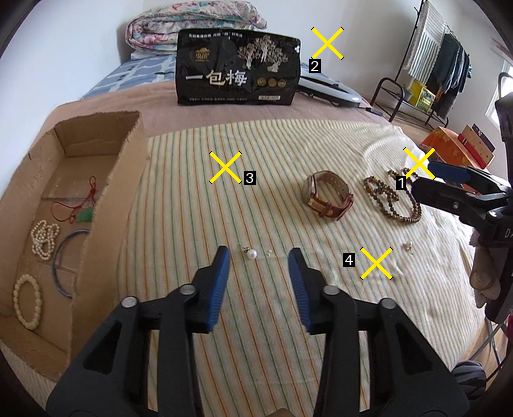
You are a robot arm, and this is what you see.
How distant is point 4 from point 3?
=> 20.3 centimeters
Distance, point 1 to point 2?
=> 163.8 centimeters
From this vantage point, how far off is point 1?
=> 33.8 centimeters
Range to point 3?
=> 22.7 centimeters
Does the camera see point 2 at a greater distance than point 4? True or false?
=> True
